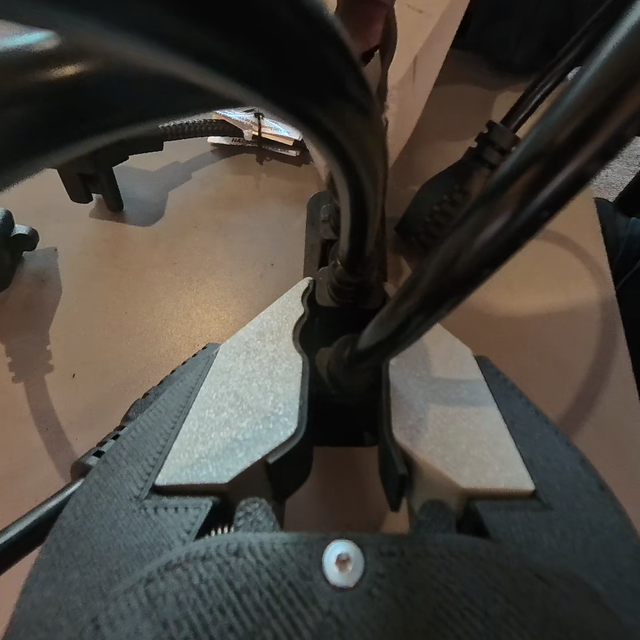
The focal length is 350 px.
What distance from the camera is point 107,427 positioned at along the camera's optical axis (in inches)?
6.41

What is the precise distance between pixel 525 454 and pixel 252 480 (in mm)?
53

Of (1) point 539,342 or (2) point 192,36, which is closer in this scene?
(2) point 192,36

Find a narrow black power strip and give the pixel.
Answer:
(343, 411)

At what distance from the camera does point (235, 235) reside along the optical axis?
194mm

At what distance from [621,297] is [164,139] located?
41.8 cm

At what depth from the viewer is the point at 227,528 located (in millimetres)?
67

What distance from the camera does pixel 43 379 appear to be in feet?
0.56

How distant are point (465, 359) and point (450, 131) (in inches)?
7.45

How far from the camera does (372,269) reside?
97mm

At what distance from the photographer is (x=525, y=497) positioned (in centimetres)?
6.0

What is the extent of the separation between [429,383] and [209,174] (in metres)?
0.18

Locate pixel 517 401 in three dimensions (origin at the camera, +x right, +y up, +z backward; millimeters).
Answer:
(46, -19, -77)

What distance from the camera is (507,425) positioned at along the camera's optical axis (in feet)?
0.24

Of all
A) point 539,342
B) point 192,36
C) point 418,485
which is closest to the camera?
point 192,36

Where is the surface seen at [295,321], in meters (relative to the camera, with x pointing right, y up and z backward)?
(-0.007, -0.001, -0.108)

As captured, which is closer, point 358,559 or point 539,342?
point 358,559

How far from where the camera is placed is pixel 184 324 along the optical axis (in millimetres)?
178
